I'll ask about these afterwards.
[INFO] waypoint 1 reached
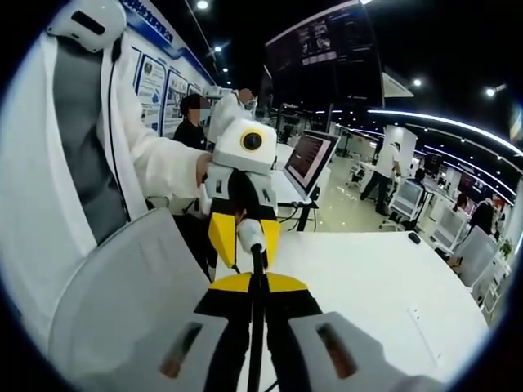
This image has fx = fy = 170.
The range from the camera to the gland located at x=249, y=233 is 13.7 centimeters.
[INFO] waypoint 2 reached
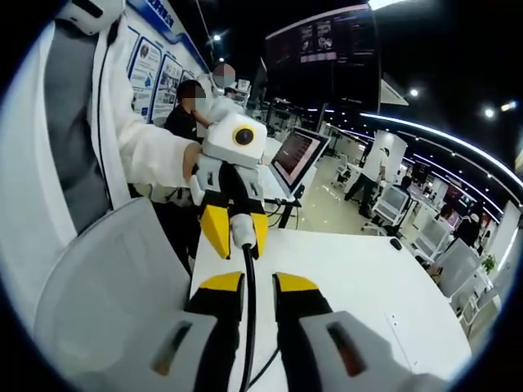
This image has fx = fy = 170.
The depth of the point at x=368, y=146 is 491.4 centimeters.
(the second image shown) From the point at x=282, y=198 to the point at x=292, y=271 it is 23.9 centimeters.
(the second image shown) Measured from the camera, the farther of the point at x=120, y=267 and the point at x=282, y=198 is the point at x=282, y=198.
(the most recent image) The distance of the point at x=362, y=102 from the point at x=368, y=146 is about 586.7 centimeters.
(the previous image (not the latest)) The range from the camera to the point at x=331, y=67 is 40.7 centimeters.
